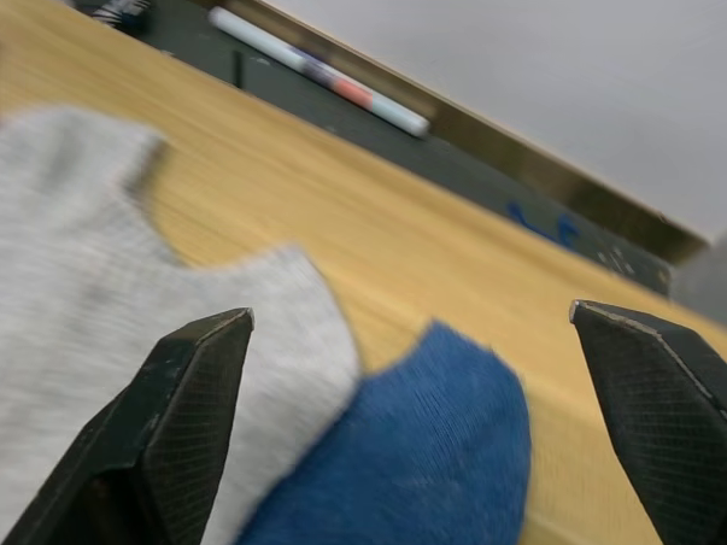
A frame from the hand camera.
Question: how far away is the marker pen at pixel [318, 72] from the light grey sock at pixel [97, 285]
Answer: roughly 101.3 cm

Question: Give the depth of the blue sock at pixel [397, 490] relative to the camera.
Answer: It's 13.6 cm away.

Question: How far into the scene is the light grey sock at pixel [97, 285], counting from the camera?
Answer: Its depth is about 15.7 cm.

